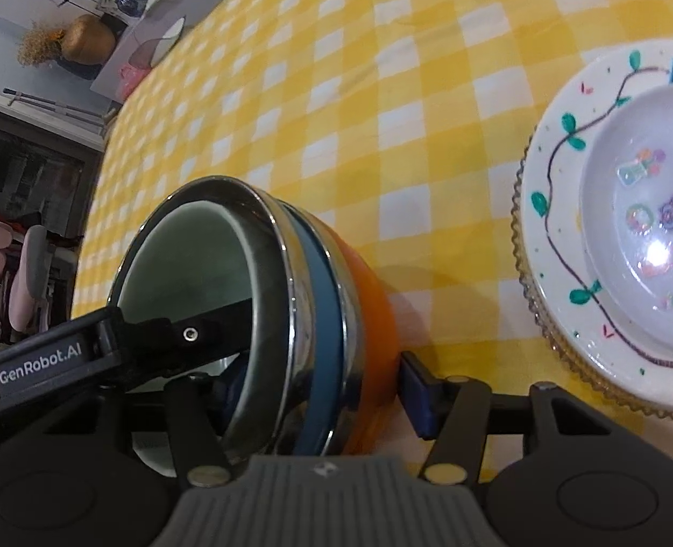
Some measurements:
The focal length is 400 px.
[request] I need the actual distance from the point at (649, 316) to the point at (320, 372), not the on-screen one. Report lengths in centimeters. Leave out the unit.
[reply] 11.3
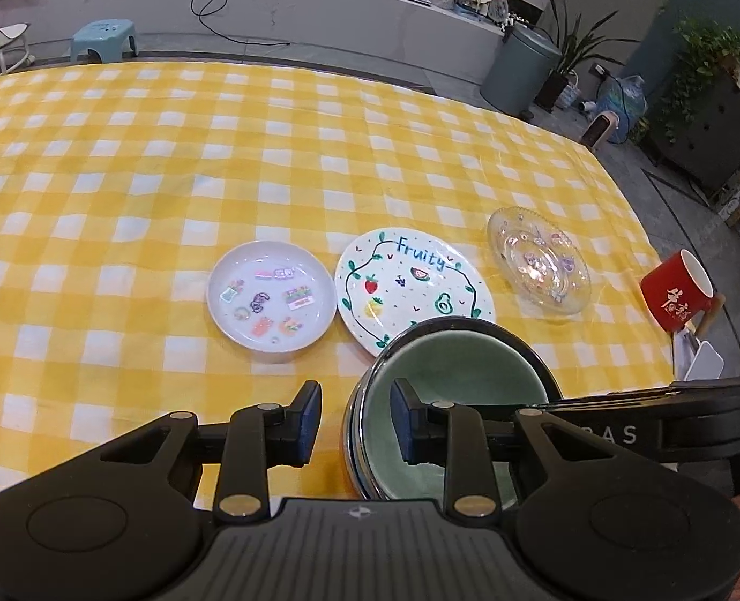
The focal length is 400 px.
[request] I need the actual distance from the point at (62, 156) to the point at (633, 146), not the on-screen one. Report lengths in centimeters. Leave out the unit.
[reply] 297.4
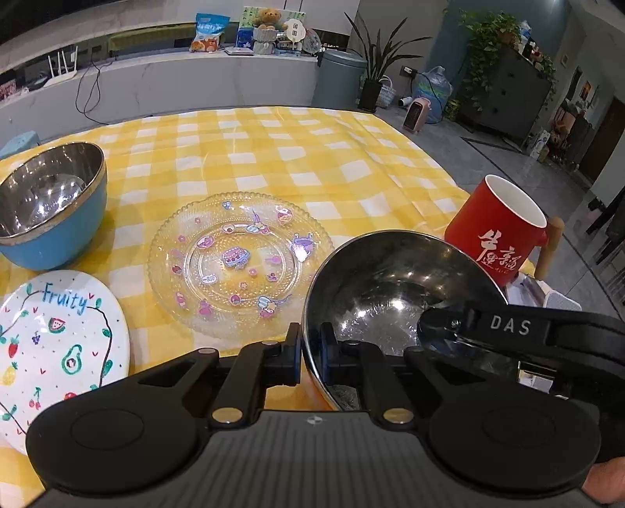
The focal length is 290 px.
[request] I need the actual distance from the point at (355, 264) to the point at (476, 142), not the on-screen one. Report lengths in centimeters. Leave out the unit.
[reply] 244.4
